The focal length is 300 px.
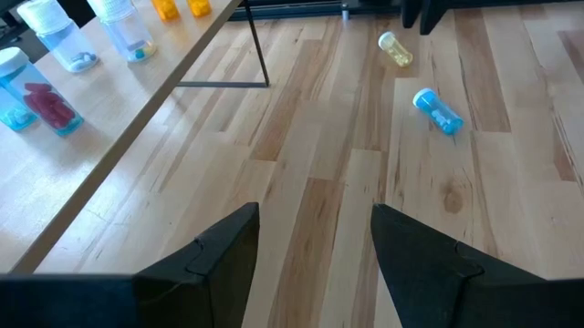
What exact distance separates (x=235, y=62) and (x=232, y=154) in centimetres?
23.0

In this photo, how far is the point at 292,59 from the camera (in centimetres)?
51.5

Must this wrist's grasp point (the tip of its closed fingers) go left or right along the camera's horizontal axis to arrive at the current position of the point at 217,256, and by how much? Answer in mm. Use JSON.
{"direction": "left", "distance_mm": 27}

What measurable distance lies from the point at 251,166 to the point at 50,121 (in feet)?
0.669

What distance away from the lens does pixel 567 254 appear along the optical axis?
0.249 m

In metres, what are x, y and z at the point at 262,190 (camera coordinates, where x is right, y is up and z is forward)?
(-0.037, -0.029, 0.349)

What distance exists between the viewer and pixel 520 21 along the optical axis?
0.467 m

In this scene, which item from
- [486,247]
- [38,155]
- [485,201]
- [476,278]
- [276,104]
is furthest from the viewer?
[276,104]

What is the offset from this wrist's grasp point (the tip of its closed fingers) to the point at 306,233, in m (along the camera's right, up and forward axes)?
(0.003, -0.050, 0.195)

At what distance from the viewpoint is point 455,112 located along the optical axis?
371 millimetres

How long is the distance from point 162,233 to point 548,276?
0.373 m

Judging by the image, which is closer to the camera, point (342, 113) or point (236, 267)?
point (236, 267)

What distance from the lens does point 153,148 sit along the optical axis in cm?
42.9

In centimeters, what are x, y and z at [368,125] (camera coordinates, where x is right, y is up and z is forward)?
(9.7, 5.4, 38.5)

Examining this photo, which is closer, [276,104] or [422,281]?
[422,281]

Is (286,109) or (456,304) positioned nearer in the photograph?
(456,304)

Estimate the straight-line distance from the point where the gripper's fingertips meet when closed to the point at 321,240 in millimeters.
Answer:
197

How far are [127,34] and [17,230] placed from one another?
0.197 m

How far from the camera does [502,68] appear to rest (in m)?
0.407

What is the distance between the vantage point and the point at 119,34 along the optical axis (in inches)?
11.08

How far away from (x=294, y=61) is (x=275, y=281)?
14.61 inches

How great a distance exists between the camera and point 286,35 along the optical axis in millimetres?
570

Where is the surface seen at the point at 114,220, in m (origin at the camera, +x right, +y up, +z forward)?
(-0.220, -0.066, 0.359)

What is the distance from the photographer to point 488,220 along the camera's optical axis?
0.916 feet

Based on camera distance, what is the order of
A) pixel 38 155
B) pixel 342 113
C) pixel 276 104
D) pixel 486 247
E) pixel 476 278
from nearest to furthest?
pixel 476 278 < pixel 38 155 < pixel 486 247 < pixel 342 113 < pixel 276 104

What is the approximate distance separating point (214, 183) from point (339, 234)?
0.167m

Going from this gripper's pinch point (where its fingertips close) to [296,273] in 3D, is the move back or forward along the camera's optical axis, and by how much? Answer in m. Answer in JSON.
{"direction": "forward", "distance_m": 0.171}
